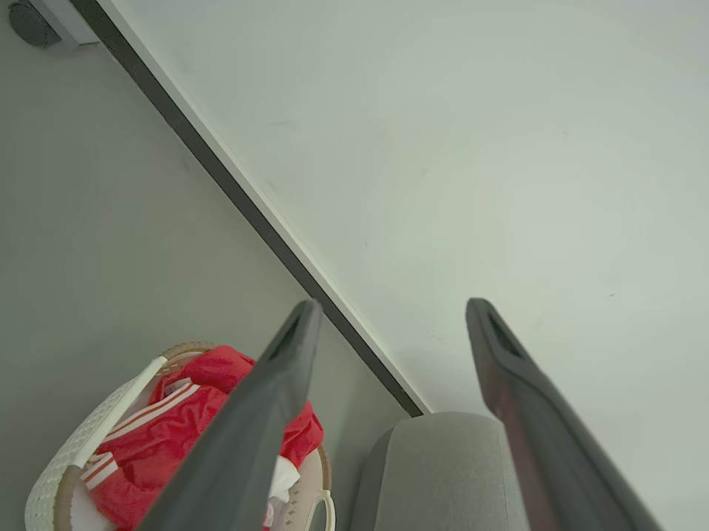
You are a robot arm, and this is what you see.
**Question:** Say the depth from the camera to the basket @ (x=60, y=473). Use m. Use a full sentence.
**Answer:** Measured from the camera, the basket @ (x=60, y=473) is 0.282 metres away.

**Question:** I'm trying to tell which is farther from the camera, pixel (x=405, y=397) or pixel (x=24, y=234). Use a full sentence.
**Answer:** As for pixel (x=405, y=397) and pixel (x=24, y=234), the farther away is pixel (x=405, y=397).

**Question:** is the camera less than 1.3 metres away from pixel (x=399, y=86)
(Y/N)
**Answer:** Y

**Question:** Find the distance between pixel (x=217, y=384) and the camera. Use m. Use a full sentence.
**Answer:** The z-distance from the camera to pixel (x=217, y=384) is 0.441 metres.

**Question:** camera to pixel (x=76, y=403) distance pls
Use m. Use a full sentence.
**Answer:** The estimated depth of pixel (x=76, y=403) from the camera is 0.431 metres.

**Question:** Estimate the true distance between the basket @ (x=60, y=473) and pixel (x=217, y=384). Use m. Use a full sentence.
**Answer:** The 3D distance between the basket @ (x=60, y=473) and pixel (x=217, y=384) comes to 0.173 metres.

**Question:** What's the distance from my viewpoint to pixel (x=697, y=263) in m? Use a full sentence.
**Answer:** Measured from the camera, pixel (x=697, y=263) is 0.616 metres away.

